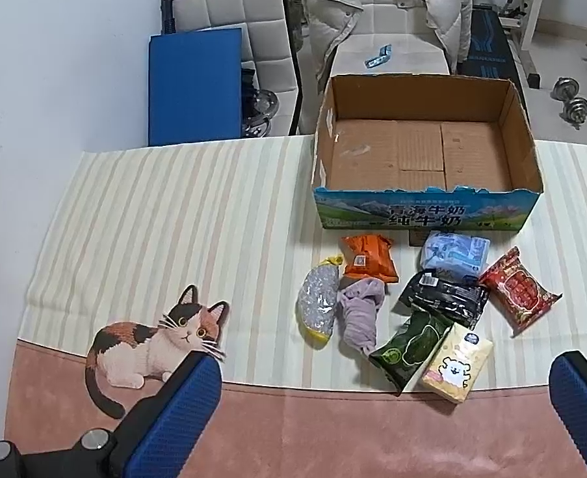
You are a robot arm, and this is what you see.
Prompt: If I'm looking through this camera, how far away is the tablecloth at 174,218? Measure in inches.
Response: 28.1 in

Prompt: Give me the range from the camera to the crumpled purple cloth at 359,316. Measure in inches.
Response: 20.2 in

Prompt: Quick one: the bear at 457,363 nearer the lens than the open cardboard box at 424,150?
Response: yes

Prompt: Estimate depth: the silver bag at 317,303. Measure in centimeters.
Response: 54.9 cm

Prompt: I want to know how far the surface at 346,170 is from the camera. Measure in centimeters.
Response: 68.0 cm

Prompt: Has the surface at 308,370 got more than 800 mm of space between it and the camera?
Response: no

